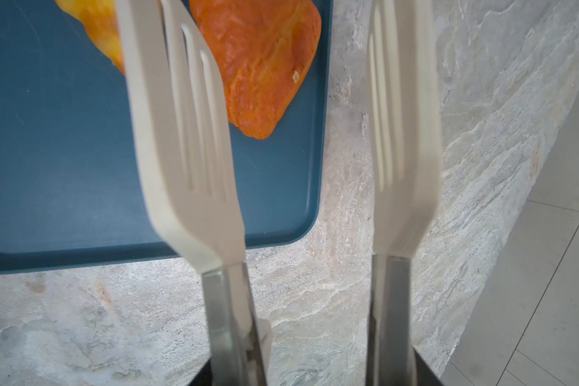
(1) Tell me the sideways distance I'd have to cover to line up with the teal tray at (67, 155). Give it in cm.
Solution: 17.1 centimetres left, approximately.
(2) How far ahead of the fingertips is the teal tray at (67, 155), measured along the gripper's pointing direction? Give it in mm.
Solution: I'd say 99 millimetres.
